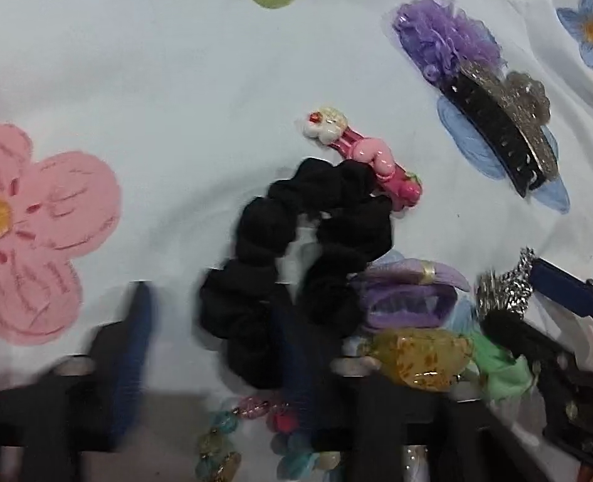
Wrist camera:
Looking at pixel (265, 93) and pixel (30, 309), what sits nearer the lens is pixel (30, 309).
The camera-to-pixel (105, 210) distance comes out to 11.8 centimetres.
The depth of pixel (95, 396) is 6.8 centimetres.
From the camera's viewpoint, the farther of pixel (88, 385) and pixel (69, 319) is pixel (69, 319).
